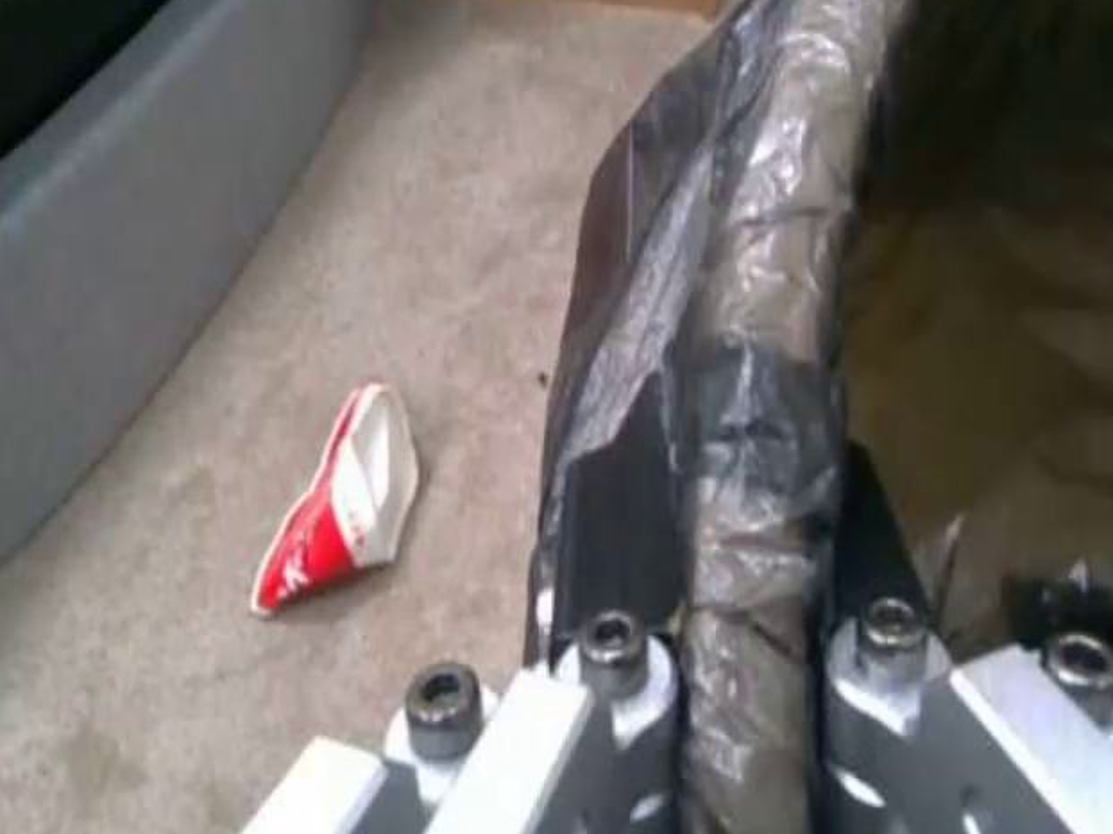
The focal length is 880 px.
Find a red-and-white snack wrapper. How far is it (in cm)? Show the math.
Position in the image: (340, 532)
Opposite edges: (306, 491), (398, 539)
Apparent span = √((398 − 306)² + (539 − 491)²) = 104 px
Actual span ≈ 7.0 cm
Depth = focal length × actual span / apparent span = 880 × 7.0 / 104 = 59.2 cm
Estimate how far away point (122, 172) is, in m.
0.66
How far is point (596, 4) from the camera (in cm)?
111.2
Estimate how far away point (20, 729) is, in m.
0.57
